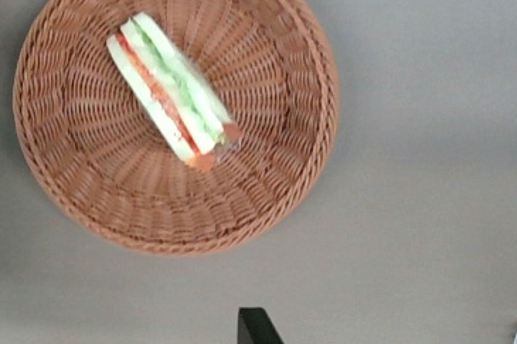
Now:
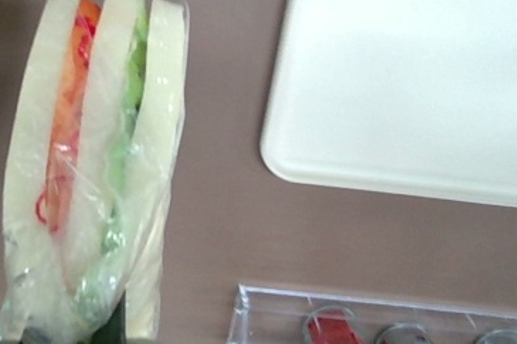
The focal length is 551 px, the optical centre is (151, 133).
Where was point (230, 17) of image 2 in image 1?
out of view
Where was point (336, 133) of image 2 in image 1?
out of view
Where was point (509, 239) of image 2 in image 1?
out of view
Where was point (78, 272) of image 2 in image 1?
out of view
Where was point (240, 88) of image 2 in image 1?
out of view
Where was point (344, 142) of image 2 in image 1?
out of view
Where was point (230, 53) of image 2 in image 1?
out of view
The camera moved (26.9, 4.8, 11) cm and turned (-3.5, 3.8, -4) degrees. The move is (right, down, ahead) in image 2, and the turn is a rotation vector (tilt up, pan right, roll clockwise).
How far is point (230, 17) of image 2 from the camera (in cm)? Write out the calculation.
In image 1: out of view, so can't triangulate
Depth by eye: about 43.8 cm
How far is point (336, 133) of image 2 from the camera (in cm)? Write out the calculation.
In image 1: out of view, so can't triangulate
Depth by eye: about 47.0 cm
